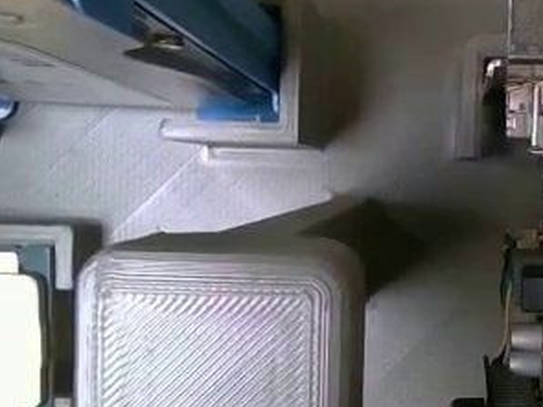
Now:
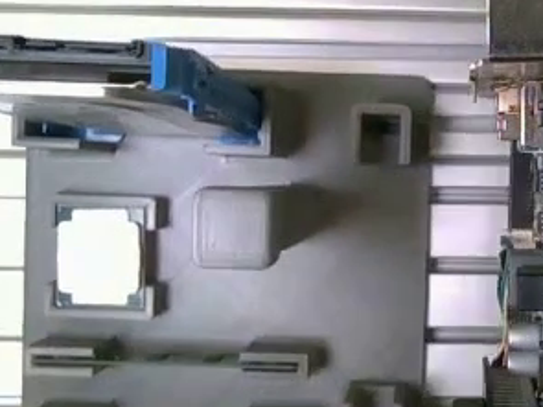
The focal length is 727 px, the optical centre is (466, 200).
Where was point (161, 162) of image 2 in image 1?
[87, 158]
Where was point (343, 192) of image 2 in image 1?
[427, 212]
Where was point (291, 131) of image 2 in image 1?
[336, 95]
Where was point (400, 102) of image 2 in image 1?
hidden
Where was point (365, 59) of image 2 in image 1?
out of view
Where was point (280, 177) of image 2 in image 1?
[313, 186]
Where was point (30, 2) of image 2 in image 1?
out of view
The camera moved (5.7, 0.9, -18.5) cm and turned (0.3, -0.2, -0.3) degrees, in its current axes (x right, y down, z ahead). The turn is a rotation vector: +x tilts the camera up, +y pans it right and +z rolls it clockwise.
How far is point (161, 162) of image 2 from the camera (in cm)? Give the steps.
Match in image 1: (87, 158)
Lens distortion: small
Corrected for the turn = (87, 158) rotated by (-0.3, 0.2, 0.3) degrees = (91, 160)
Parallax in x = 91 - 161 = -70 px
Pixels from centre = 91 - 466 = -375 px
Depth = (focal length * move right - pixels from centre * move ahead) / parallax = (727 * 5.7 - (-375) * (-18.5)) / (-70) = (4143.9 - 6937.5) / (-70) = -2793.6 / (-70) = 39.9 cm
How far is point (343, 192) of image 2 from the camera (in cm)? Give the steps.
Match in image 1: (427, 212)
Lens distortion: small
Corrected for the turn = (427, 212) rotated by (-0.3, 0.2, 0.3) degrees = (429, 216)
Parallax in x = 429 - 343 = 86 px
Pixels from centre = 429 - 466 = -37 px
Depth = (focal length * move right - pixels from centre * move ahead) / parallax = (727 * 5.7 - (-37) * (-18.5)) / 86 = (4143.9 - 684.5) / 86 = 3459.4 / 86 = 40.2 cm
